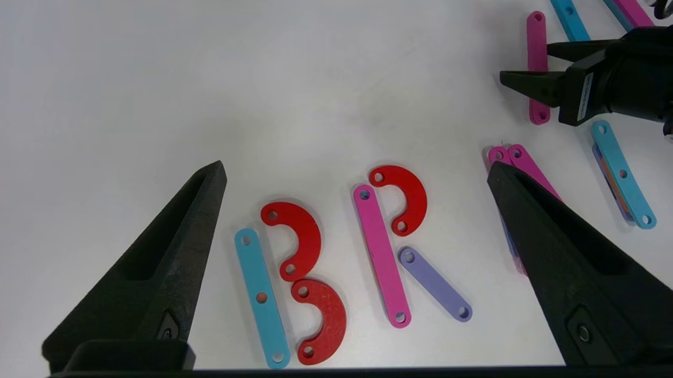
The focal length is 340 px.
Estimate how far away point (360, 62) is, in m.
0.343
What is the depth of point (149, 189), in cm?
30.1
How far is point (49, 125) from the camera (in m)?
0.301
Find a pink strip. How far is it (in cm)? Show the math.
Location: (372, 224)
Edges: (361, 185), (402, 327)
Span in the image = √((402 - 361)² + (327 - 185)²) = 148 px
Actual span ≈ 13.1 cm
Distance = focal length · actual span / span in the image = 340 · 13.1 / 148 = 30.1 cm
